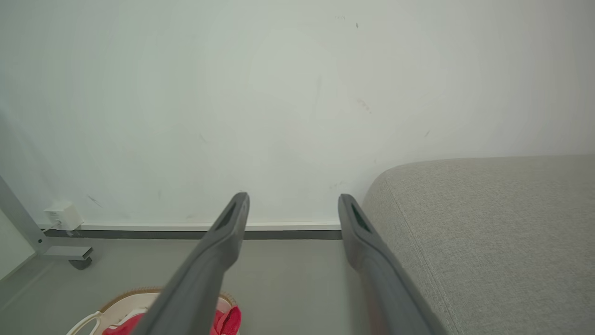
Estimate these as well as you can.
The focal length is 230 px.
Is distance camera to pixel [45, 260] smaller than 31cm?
no

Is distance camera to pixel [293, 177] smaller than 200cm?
yes

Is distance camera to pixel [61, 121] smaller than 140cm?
yes

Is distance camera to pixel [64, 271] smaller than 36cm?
no

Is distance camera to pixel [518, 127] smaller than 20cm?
no

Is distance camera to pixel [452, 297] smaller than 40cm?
yes

